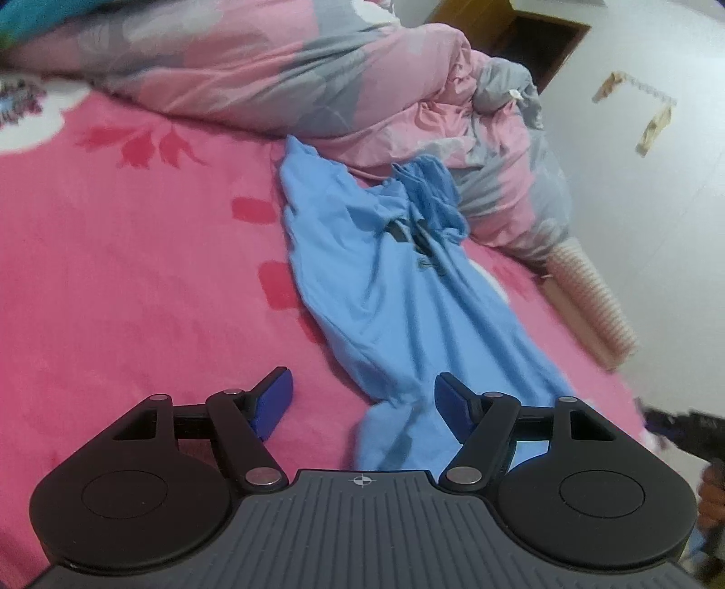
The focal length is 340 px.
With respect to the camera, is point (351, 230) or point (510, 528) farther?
point (351, 230)

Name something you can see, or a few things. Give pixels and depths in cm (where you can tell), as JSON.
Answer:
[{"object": "pink flowered bedsheet", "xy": [135, 271], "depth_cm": 14.5}, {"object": "light blue T-shirt", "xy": [385, 290]}]

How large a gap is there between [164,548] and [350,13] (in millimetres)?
538

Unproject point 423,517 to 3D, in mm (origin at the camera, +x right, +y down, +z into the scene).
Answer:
(10, 39, 52)

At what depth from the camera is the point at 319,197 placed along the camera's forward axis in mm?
322

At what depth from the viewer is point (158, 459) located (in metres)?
0.061

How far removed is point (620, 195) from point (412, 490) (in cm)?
172.0

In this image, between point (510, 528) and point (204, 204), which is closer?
point (510, 528)

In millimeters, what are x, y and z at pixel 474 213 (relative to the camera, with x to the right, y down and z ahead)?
(191, -153, 573)

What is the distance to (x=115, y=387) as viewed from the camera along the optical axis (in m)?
0.099

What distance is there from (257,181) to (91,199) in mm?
171

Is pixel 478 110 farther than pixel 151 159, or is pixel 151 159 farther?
pixel 478 110

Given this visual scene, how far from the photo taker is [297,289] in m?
0.215

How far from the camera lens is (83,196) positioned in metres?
0.154

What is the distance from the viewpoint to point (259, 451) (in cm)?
7.3

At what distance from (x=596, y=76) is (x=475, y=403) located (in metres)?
2.136

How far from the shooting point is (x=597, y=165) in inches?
51.61

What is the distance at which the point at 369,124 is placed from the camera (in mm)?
449
